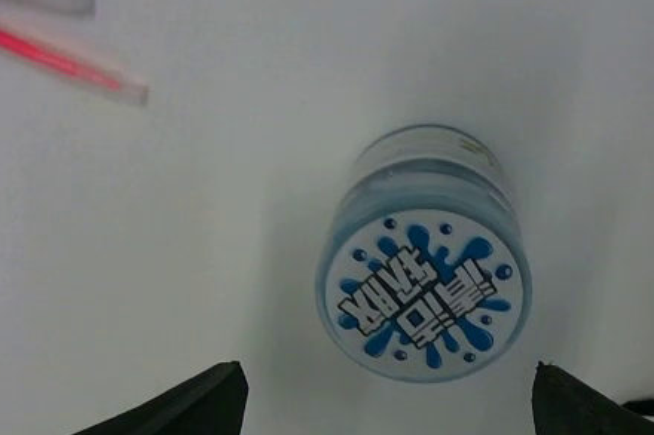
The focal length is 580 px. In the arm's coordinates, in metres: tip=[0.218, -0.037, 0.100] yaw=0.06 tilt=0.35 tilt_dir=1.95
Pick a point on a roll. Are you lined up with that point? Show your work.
Roll: pixel (425, 276)
Where the gripper would land: (397, 320)
Gap right in the picture ≈ 0.009 m
Gap up in the picture ≈ 0.014 m
Picture right, in the arm's axes = (cos(yaw), sin(yaw)) = (cos(0.06), sin(0.06)) = (0.998, 0.060)
Picture up, in the arm's axes = (-sin(yaw), cos(yaw)) = (-0.060, 0.998)
Move = gap right × picture right + gap up × picture up = 0.009 × (0.998, 0.060) + 0.014 × (-0.060, 0.998) = (0.008, 0.015) m
Goal = tip + move = (0.218, -0.037) + (0.008, 0.015) = (0.226, -0.022) m
Length of the move = √(0.008² + 0.015²) = 0.017 m
Lined up (within 0.02 m)? 0.017 < 0.02, so yes
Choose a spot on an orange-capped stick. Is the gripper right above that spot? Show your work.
Orange-capped stick: pixel (51, 57)
Where the gripper would land: (397, 320)
Gap right in the picture ≈ -0.128 m
Gap up in the picture ≈ 0.065 m
Picture right, in the arm's axes = (cos(yaw), sin(yaw)) = (cos(0.06), sin(0.06)) = (0.998, 0.060)
Picture up, in the arm's axes = (-sin(yaw), cos(yaw)) = (-0.060, 0.998)
Move = gap right × picture right + gap up × picture up = -0.128 × (0.998, 0.060) + 0.065 × (-0.060, 0.998) = (-0.132, 0.057) m
Goal = tip + move = (0.218, -0.037) + (-0.132, 0.057) = (0.086, 0.020) m
Length of the move = √((-0.132)² + 0.057²) = 0.144 m
Lined up (within 0.02 m)? 0.144 ≥ 0.02, so no
